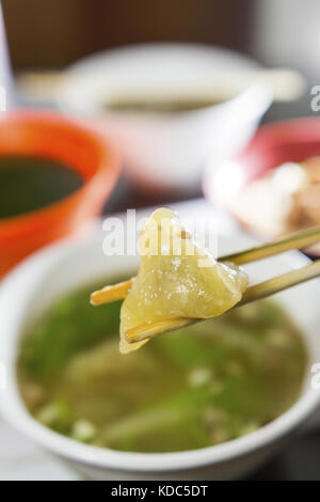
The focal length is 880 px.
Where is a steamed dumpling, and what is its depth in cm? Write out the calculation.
Position in the image: (176, 279)
Edge pixels: (121, 316), (211, 255)
Span in the image = √((211 - 121)² + (316 - 255)²) = 109 px
Physical span ≈ 3.6 cm
Depth = focal length × physical span / span in the image = 880 × 3.6 / 109 = 29.1 cm
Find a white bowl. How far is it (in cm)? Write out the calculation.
Position in the image: (166, 132)
Edge pixels: (62, 85), (254, 128)
Span in the image = √((254 - 62)² + (128 - 85)²) = 197 px
Physical span ≈ 10.8 cm
Depth = focal length × physical span / span in the image = 880 × 10.8 / 197 = 48.2 cm
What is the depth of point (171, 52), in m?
0.570
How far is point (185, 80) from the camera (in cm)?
55.1
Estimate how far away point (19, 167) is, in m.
0.462
